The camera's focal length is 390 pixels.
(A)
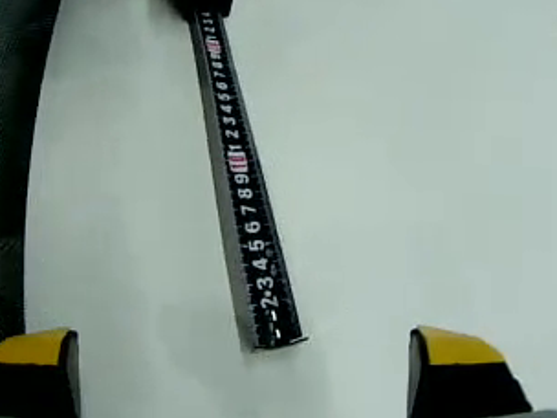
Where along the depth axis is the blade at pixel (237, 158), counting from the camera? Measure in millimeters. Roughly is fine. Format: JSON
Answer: {"answer_mm": 215}
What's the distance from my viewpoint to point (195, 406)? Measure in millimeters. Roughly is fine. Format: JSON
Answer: {"answer_mm": 169}
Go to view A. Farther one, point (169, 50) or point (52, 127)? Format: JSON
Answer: {"answer": "point (169, 50)"}
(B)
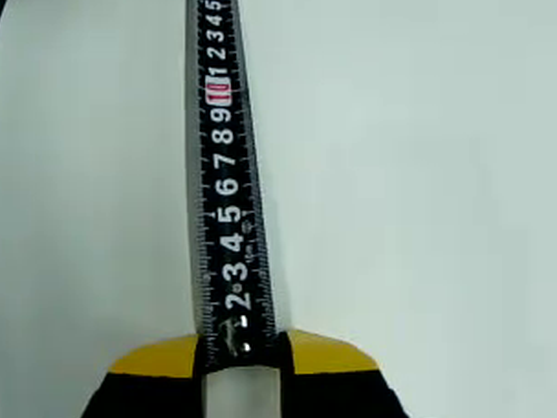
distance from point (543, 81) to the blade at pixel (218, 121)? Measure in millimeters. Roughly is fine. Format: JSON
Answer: {"answer_mm": 177}
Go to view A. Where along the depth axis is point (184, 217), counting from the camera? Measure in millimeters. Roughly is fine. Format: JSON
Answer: {"answer_mm": 209}
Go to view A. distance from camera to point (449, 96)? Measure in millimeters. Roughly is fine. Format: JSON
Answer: {"answer_mm": 268}
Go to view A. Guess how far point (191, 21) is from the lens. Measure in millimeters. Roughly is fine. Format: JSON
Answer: {"answer_mm": 270}
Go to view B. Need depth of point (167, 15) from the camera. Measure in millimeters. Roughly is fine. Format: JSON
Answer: {"answer_mm": 169}
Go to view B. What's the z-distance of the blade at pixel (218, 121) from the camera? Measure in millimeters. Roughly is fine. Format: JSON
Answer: {"answer_mm": 138}
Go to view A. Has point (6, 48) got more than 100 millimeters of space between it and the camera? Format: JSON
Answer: {"answer": true}
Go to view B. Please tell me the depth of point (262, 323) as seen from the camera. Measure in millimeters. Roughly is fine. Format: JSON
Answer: {"answer_mm": 119}
